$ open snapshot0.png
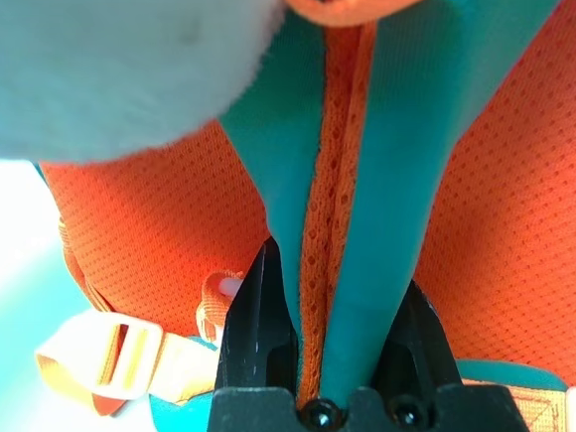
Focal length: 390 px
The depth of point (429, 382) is 7.1 cm.
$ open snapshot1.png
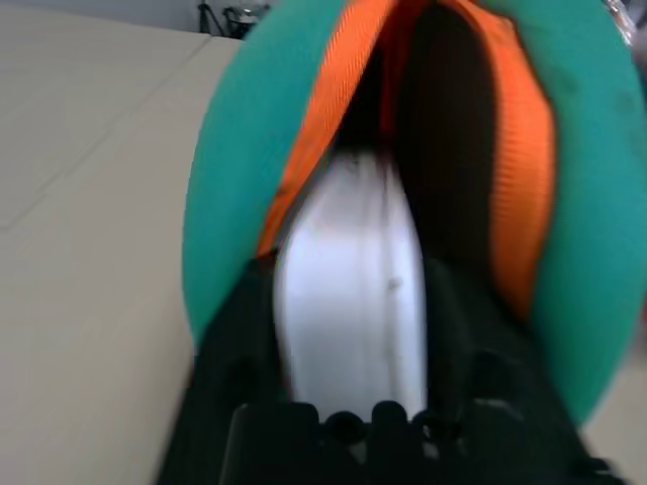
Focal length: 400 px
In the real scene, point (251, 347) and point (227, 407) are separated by 1.2 cm, point to point.
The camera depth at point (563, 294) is 8.4 cm.
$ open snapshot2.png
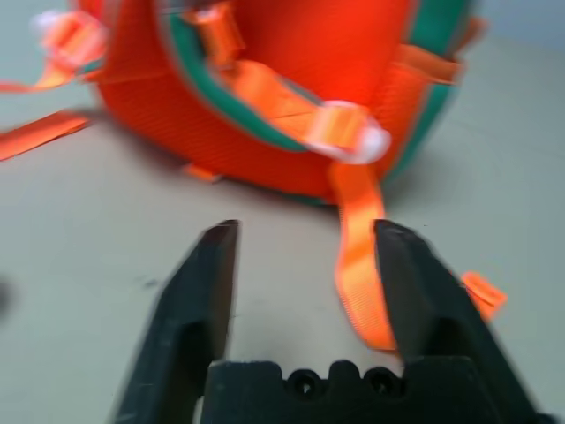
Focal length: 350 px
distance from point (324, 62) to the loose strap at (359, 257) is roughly 11.2 cm
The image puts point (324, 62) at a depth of 19.7 cm.
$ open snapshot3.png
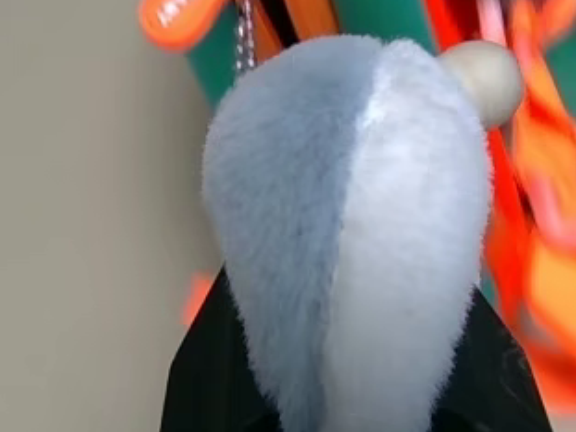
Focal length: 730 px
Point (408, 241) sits 8.2 cm from the camera.
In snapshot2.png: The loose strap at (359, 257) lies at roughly 19.5 cm from the camera.
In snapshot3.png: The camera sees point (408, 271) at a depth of 8.2 cm.
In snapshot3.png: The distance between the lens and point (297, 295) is 8.4 cm.
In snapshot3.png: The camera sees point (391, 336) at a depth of 8.1 cm.
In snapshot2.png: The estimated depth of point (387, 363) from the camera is 17.4 cm.
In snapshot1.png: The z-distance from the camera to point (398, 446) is 6.0 cm.
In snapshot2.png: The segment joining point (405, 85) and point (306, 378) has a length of 18.4 cm.
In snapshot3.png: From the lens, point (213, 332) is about 9.3 cm away.
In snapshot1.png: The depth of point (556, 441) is 6.2 cm.
